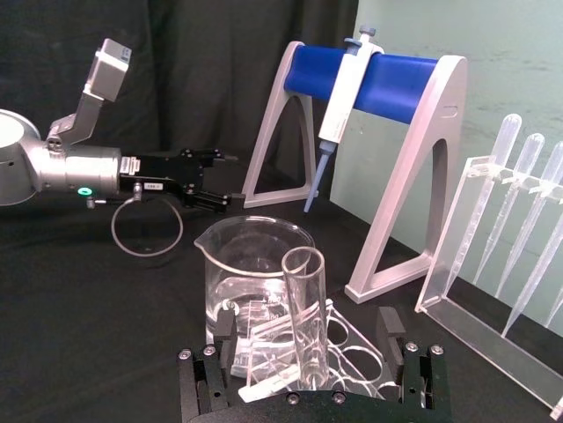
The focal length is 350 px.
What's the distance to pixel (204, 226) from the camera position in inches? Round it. 21 inches
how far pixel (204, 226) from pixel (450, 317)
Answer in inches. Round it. 14 inches
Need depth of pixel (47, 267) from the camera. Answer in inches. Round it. 16 inches
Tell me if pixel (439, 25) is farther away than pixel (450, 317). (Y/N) Y
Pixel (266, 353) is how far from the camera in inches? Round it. 11 inches
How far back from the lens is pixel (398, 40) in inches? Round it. 32 inches
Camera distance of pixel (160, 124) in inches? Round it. 33 inches
